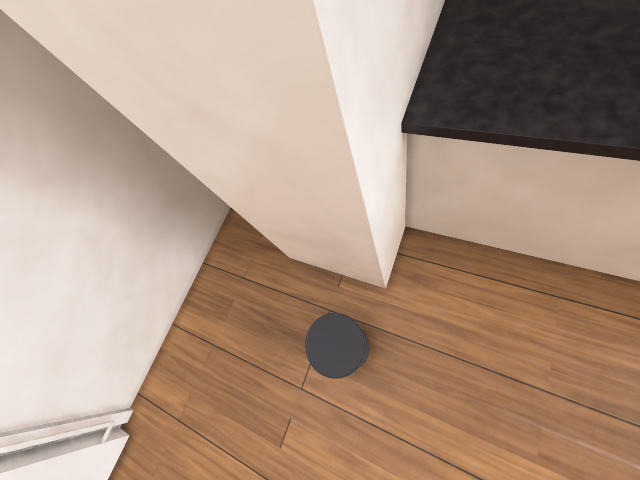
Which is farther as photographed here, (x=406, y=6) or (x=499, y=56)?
(x=499, y=56)

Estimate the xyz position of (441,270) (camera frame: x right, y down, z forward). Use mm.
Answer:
(637, 160, 1499)

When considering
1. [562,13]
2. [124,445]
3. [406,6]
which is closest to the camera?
[406,6]

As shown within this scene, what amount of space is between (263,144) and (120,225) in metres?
1.13

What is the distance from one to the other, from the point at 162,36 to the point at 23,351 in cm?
139.9

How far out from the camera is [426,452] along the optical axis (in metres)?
1.24

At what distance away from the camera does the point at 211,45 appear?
0.39 meters

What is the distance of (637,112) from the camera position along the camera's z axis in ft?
2.14

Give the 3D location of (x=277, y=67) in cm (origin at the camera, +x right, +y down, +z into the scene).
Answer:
(-5.7, -23.1, 38.4)

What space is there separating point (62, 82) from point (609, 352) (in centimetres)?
239.5

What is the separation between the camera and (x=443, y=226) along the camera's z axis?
4.750 ft

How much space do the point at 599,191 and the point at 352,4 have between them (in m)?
0.96

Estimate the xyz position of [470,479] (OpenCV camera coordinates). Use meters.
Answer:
(0.618, 0.984, 1.175)

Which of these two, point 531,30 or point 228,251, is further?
point 228,251

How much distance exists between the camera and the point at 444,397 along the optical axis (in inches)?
51.09

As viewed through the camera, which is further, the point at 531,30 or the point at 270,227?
the point at 270,227

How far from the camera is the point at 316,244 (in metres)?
1.20

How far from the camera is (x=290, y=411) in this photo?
1442mm

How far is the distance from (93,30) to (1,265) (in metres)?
1.04

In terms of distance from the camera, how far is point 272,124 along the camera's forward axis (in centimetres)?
51.0

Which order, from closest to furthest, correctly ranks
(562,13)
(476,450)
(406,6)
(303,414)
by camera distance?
1. (406,6)
2. (562,13)
3. (476,450)
4. (303,414)

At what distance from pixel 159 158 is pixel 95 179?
0.31m

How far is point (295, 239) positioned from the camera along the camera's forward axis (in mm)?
1254
